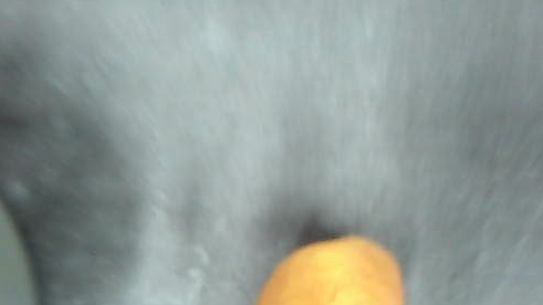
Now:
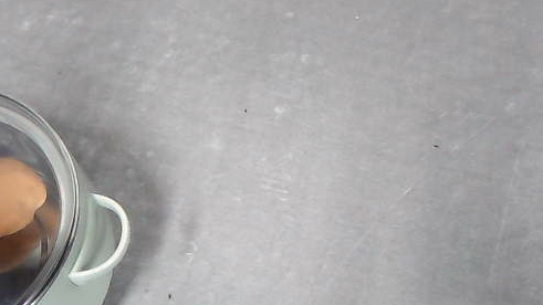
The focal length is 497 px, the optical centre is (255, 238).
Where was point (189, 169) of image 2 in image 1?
[174, 94]
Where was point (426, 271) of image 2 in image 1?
out of view
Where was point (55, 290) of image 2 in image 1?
out of view
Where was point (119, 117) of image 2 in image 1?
[30, 17]
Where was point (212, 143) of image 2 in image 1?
[211, 30]
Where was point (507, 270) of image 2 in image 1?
out of view
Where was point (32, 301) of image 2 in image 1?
out of view
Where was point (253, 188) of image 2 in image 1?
[307, 108]
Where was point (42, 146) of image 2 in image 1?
out of view
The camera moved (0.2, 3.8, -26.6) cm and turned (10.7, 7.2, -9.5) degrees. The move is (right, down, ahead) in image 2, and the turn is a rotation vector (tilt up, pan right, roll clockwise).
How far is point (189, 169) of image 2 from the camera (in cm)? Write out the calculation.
In image 1: (174, 94)
Lens distortion: small
Corrected for the turn = (174, 94) rotated by (-10.7, -7.2, 9.5) degrees = (130, 172)
Shift in x = 130 - 189 = -59 px
Pixels from centre = 130 - 255 = -125 px
Depth = (focal length * move right - pixels from centre * move ahead) / shift = (497 * 0.2 - (-125) * (-26.6)) / (-59) = (99.4 - 3325) / (-59) = -3225.6 / (-59) = 54.7 cm
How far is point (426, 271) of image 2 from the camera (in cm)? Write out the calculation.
In image 1: out of view, so can't triangulate
Depth by eye: about 51.3 cm
